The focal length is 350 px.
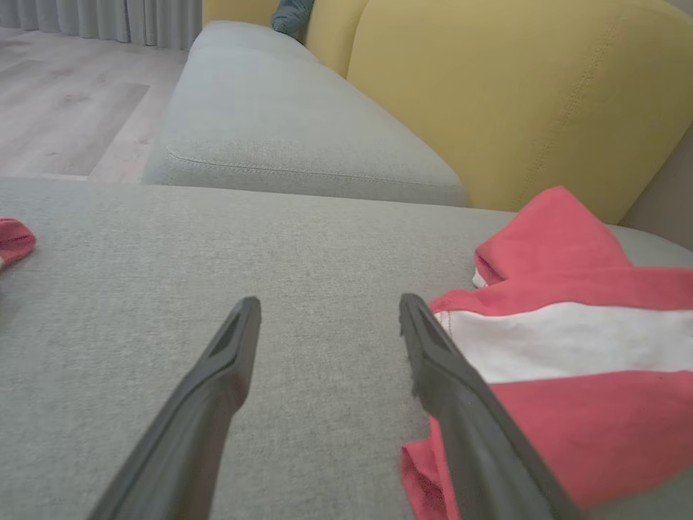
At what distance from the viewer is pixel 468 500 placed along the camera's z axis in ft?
0.210

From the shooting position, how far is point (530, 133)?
0.610 meters

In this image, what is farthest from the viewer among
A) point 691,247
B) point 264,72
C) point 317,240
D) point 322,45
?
point 322,45

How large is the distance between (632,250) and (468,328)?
0.422 m

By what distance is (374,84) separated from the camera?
119.4 cm

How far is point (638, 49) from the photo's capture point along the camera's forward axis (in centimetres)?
52.2

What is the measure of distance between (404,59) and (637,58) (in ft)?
2.021

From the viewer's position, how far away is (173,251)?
0.250 meters

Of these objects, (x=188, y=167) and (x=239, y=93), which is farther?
(x=239, y=93)

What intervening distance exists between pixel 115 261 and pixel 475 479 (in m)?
0.248

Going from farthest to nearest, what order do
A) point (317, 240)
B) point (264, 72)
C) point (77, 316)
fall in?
point (264, 72) > point (317, 240) > point (77, 316)

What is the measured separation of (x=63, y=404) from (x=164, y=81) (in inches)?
97.63

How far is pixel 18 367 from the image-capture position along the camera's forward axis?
6.10 inches

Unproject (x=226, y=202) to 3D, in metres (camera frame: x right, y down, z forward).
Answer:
(-0.116, -0.056, 0.338)

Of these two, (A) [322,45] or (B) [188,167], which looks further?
(A) [322,45]

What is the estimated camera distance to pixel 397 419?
0.591ft

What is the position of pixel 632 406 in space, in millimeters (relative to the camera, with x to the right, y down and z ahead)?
(125, 64, 153)

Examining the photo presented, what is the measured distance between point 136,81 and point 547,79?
2197mm

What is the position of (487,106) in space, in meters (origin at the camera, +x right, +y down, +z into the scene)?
(0.269, -0.293, 0.695)

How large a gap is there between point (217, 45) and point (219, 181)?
3.348 ft

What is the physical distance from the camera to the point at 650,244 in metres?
0.527

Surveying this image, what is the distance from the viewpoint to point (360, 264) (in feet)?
0.932

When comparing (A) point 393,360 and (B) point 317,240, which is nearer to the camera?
(A) point 393,360
